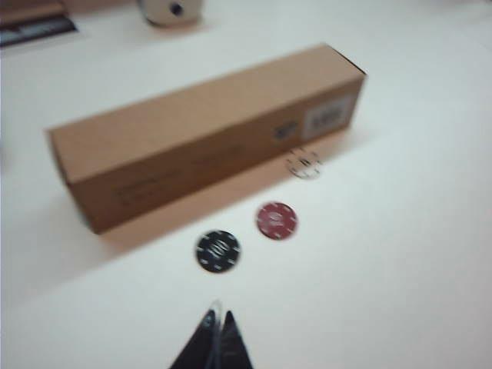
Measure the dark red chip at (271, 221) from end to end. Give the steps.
Real size ≈ 3.7 cm
Edge pixels: (257, 221), (297, 221)
Apparent size = 297 - 257 = 40 px
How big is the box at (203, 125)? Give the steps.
Real size ≈ 28.4 cm
Edge pixels: (67, 184), (351, 63)
Apparent size = sqrt((351 - 67)^2 + (184 - 63)^2) = 309 px
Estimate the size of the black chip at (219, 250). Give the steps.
Real size ≈ 3.6 cm
Edge pixels: (198, 261), (237, 242)
Apparent size = sqrt((237 - 198)^2 + (261 - 242)^2) = 43 px
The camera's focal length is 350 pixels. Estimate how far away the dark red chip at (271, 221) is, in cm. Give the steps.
Depth = focal length * real size / apparent size = 350 * 3.7 / 40 = 32.4 cm
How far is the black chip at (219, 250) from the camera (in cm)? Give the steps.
Depth = focal length * real size / apparent size = 350 * 3.6 / 43 = 29.3 cm
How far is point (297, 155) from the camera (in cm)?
36.8
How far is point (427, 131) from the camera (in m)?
0.40
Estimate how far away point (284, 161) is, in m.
0.36
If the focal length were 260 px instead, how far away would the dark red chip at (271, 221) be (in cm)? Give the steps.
Depth = focal length * real size / apparent size = 260 * 3.7 / 40 = 24.1 cm
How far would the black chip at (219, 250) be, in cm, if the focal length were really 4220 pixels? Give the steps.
Depth = focal length * real size / apparent size = 4220 * 3.6 / 43 = 353.3 cm
